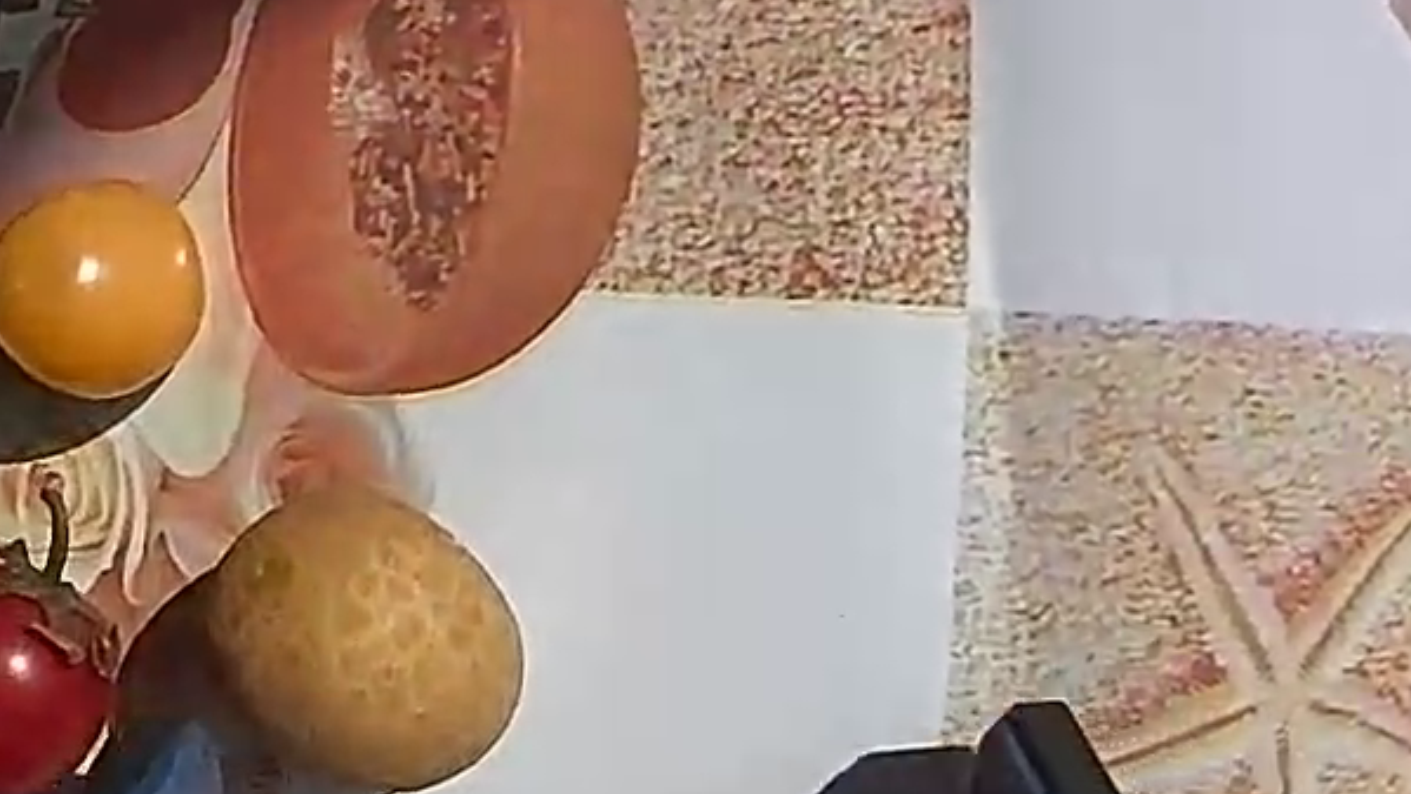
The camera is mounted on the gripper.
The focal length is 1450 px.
Query: To wedge a folded napkin into the gap between the tan round fruit located at [359, 632] and the yellow tomato located at [97, 293], which side of the yellow tomato located at [97, 293] should it go against, from the camera's view: right or left?
Result: right
Query: A vertical line sweeps across the photo from right to left. Which does it reach last, the yellow tomato located at [97, 293] or the tan round fruit located at [359, 632]?
Result: the yellow tomato
